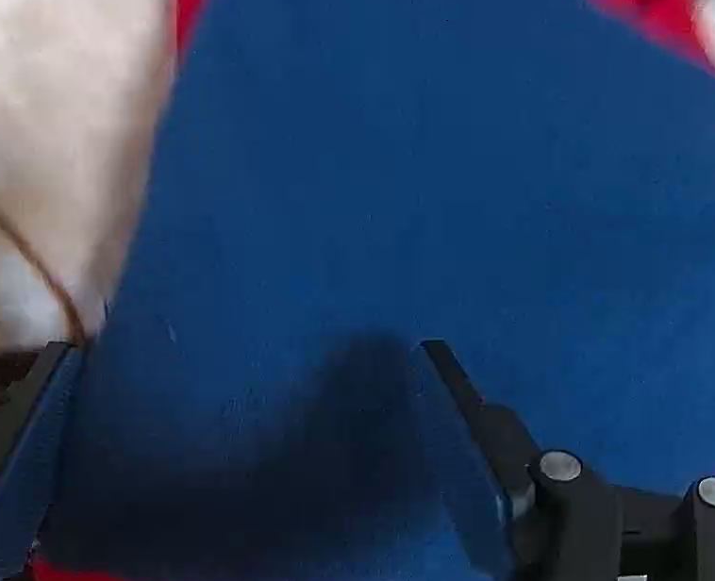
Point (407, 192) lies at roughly 5.8 inches from the camera.
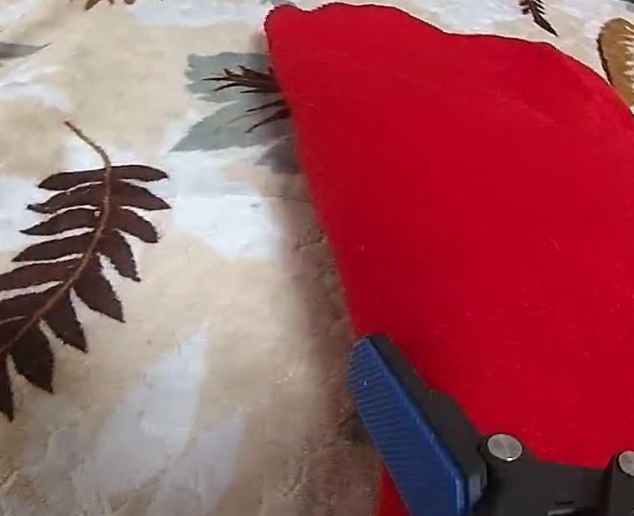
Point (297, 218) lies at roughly 8.8 inches from the camera.
